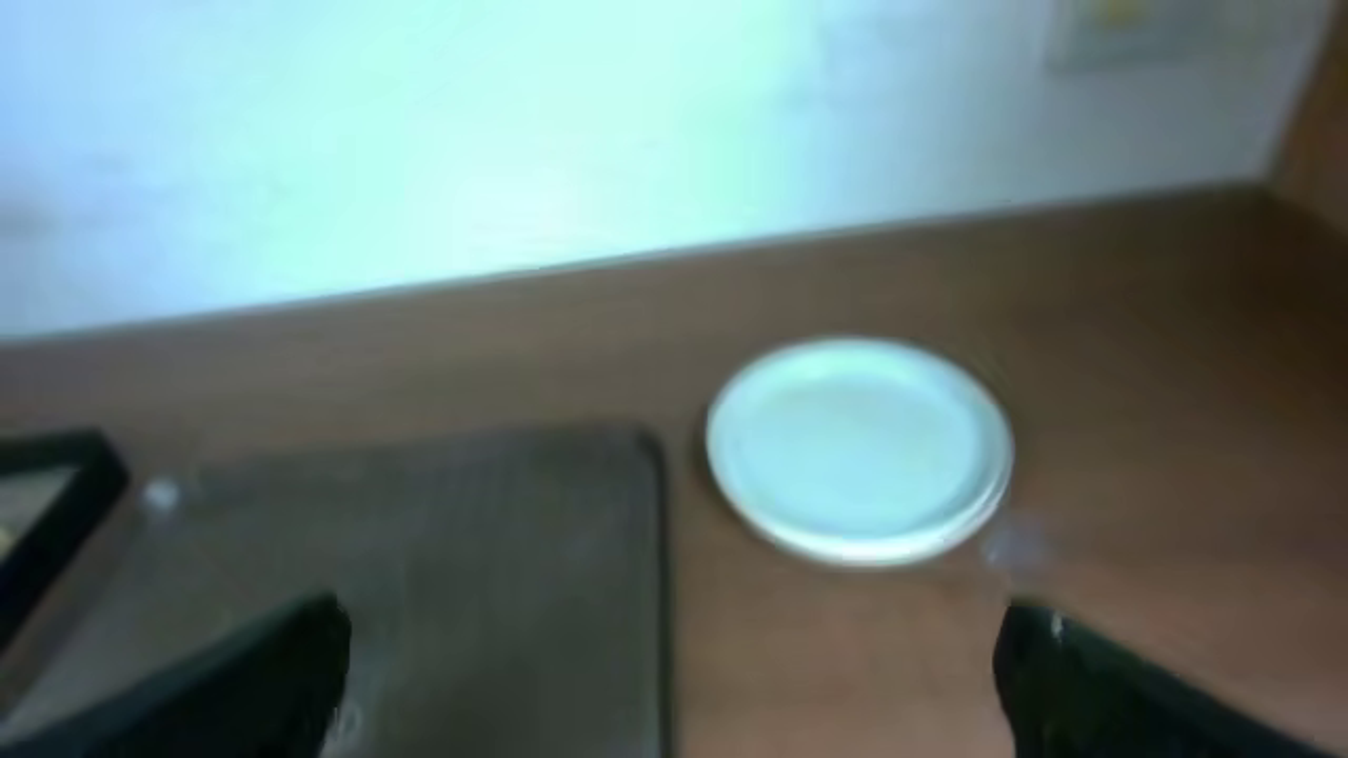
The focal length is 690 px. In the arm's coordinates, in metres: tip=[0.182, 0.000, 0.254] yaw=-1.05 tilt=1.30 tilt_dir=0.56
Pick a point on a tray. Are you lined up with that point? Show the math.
Tray: pixel (422, 571)
Where the gripper would land if lowered straight down: below the picture
Gap right in the picture ≈ -0.195 m
Gap up in the picture ≈ 0.197 m
Picture right, in the arm's axes = (cos(yaw), sin(yaw)) = (cos(-1.05), sin(-1.05)) = (0.498, -0.867)
Picture up, in the arm's axes = (-sin(yaw), cos(yaw)) = (0.867, 0.498)
Move = gap right · picture right + gap up · picture up = -0.195 · (0.498, -0.867) + 0.197 · (0.867, 0.498) = (0.074, 0.267) m
Target = tip + move = (0.182, 0.000) + (0.074, 0.267) = (0.256, 0.267) m
Distance to move = √(0.074² + 0.267²) = 0.277 m
Lined up (within 0.02 m)? 0.277 ≥ 0.02, so no
